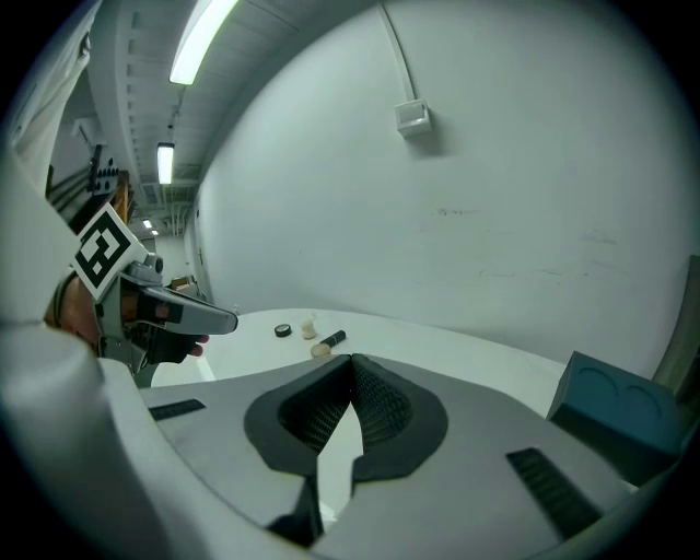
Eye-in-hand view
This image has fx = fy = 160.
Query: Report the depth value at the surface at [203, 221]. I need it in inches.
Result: about 78.9 inches
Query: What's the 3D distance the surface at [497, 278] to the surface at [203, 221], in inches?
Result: about 127.9 inches
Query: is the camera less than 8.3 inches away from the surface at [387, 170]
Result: nope
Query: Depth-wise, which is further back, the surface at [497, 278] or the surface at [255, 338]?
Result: the surface at [255, 338]
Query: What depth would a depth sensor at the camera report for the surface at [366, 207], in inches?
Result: about 19.4 inches
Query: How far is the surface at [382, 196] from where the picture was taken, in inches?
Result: about 18.0 inches
